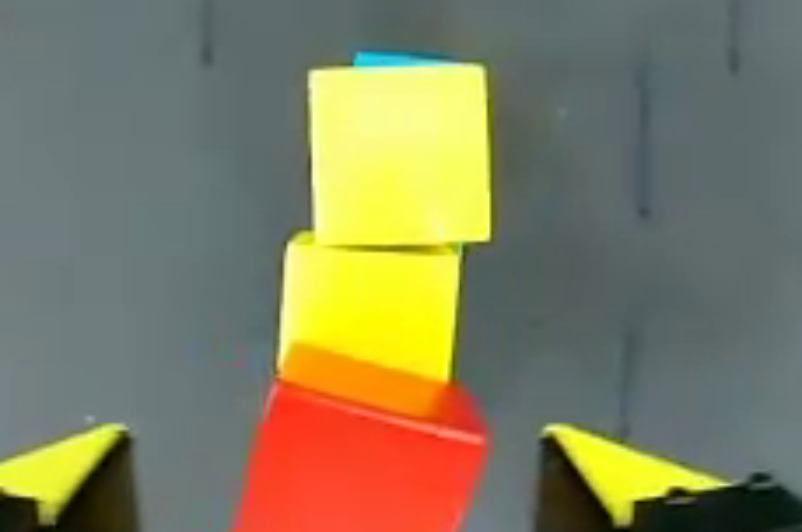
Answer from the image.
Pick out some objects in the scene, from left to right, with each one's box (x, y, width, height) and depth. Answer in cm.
1. yellow cube: [277, 234, 185, 148], 12.4 cm
2. yellow cube: [308, 63, 182, 182], 12.3 cm
3. yellow cube: [543, 424, 185, 104], 8.7 cm

